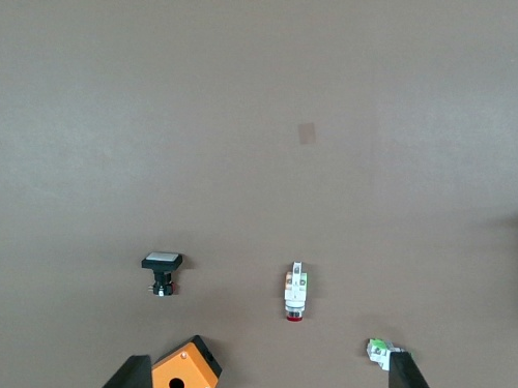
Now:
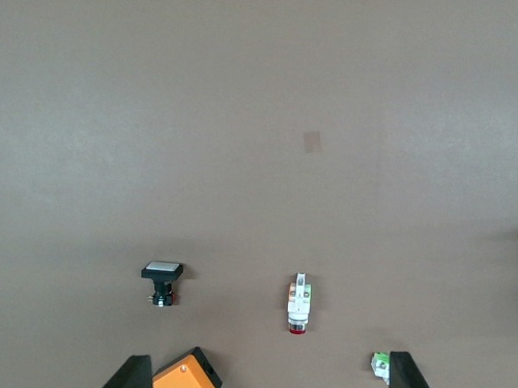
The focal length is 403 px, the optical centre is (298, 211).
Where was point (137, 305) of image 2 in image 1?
[138, 295]
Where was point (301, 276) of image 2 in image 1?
[298, 265]
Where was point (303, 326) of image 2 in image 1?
[299, 313]
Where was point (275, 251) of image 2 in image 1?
[271, 241]
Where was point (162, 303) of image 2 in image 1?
[162, 293]
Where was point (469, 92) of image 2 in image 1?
[460, 83]
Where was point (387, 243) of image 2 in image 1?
[382, 232]
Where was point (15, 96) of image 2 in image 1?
[15, 92]
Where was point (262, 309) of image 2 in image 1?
[260, 298]
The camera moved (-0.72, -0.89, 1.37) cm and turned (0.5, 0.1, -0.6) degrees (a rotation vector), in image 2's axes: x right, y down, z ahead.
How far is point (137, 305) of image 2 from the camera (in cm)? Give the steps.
Same point in image 1: (138, 295)
Lens distortion: small
Without the rotation = (138, 295) rotated by (-0.5, -0.1, 0.6) degrees = (136, 297)
Parallax in y = 297 - 305 = -8 px, too small to triangulate
Depth ~ 59.2 cm
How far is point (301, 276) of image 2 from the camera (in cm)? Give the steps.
Same point in image 1: (298, 265)
Lens distortion: small
Without the rotation = (298, 265) rotated by (-0.5, -0.1, 0.6) degrees = (297, 269)
Parallax in y = 269 - 276 = -7 px, too small to triangulate
Depth ~ 57.0 cm
